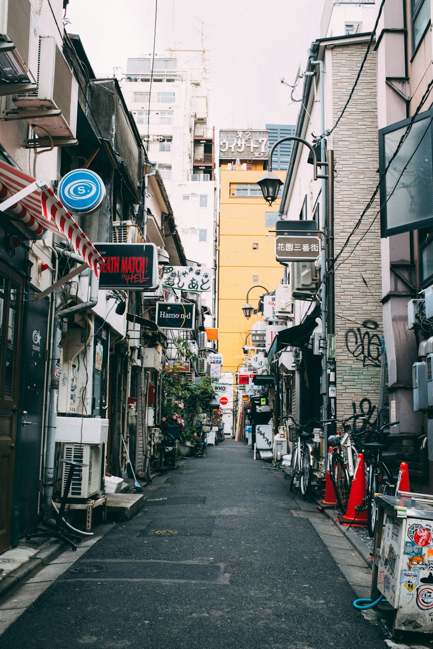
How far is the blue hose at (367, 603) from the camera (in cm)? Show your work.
Opposite edges: (353, 606), (386, 599)
Real size: about 28.2 cm
Size in the image = sqrt((386 - 353)^2 + (606 - 599)^2) = 34 px
Focal length: about 600 px
Depth = focal length * real size / size in the image = 600 * 28.2 / 34 = 497.6 cm
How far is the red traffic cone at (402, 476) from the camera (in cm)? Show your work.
Opposite edges: (403, 461), (403, 491)
Real size: about 31.5 cm
Size in the image = 491 - 461 = 30 px
Depth = focal length * real size / size in the image = 600 * 31.5 / 30 = 630.0 cm
